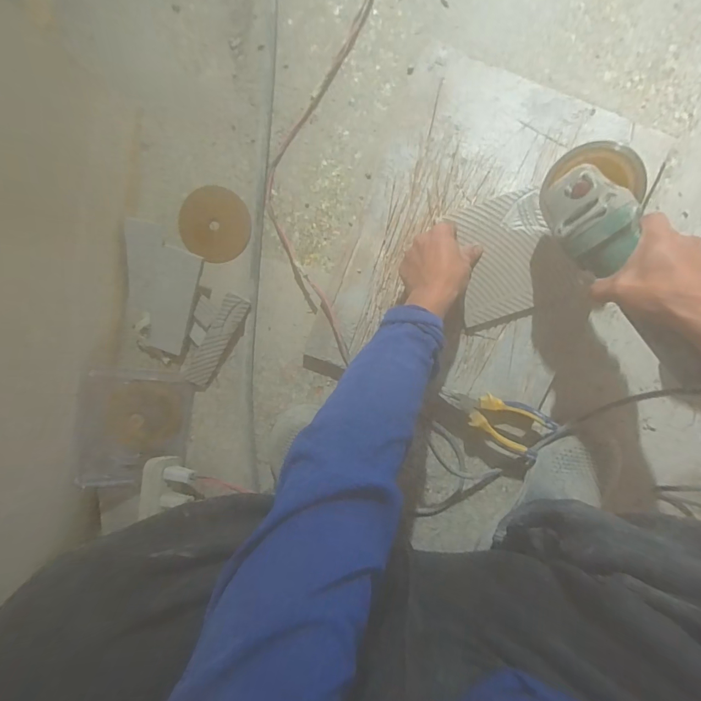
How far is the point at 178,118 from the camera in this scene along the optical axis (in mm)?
550

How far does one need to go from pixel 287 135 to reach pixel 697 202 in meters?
0.553

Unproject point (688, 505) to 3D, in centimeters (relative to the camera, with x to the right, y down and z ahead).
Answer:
(50.1, 22.9, 58.2)

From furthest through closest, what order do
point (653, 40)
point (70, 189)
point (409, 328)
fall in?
1. point (653, 40)
2. point (70, 189)
3. point (409, 328)

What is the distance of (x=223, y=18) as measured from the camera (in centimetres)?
52.5

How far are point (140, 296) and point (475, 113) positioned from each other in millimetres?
512

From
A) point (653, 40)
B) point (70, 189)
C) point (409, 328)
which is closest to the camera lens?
point (409, 328)

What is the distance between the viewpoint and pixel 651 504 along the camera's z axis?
22.71 inches

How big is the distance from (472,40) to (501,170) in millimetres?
175

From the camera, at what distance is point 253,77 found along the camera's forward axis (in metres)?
0.534

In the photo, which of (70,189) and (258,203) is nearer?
(70,189)

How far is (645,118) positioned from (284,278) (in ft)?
1.699

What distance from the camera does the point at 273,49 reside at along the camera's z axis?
52.4 cm

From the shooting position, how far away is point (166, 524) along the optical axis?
283mm

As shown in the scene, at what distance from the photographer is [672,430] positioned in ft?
1.841

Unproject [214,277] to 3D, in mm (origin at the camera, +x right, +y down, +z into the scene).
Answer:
(-194, -105, 562)

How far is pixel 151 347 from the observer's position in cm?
58.3

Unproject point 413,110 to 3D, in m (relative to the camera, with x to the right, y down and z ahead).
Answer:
(0.081, -0.308, 0.505)

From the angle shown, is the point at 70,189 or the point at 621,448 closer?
the point at 70,189

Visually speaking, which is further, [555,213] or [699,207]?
[699,207]

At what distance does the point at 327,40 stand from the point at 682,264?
0.496 m

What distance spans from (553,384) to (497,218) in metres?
0.248

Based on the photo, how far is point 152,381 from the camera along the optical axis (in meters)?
0.571
